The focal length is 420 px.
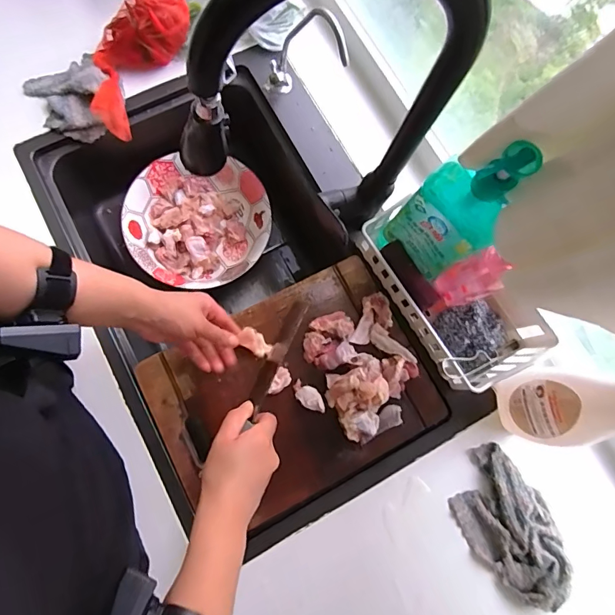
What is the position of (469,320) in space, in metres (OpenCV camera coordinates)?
(0.210, 0.016, 0.583)

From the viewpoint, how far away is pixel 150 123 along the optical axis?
69.3cm

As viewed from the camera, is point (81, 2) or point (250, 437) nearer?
point (250, 437)

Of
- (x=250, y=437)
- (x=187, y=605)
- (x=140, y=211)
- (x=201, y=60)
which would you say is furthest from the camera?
(x=140, y=211)

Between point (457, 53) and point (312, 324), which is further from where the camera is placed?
point (312, 324)

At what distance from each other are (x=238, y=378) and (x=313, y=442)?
13.2 cm

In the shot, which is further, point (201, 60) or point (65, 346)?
point (65, 346)

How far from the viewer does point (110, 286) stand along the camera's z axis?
423 millimetres

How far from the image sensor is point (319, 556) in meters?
0.562

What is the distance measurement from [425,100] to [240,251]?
0.489 m

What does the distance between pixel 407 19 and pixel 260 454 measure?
0.777 meters

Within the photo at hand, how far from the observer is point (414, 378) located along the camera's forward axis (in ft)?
1.972

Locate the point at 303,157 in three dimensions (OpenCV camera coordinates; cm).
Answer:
(-0.8, -24.5, 67.9)

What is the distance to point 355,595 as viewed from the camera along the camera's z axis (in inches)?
21.94

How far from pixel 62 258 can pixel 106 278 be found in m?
0.047

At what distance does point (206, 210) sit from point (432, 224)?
444mm

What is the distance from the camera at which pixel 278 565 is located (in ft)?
1.831

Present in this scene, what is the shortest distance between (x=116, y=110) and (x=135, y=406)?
0.423m

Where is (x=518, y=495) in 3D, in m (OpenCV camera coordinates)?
(0.269, 0.241, 0.590)

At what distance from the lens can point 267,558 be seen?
0.558 metres

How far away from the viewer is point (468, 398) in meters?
0.621

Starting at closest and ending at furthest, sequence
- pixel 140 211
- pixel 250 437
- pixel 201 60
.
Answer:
pixel 201 60, pixel 250 437, pixel 140 211

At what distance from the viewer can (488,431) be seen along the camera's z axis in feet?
2.047
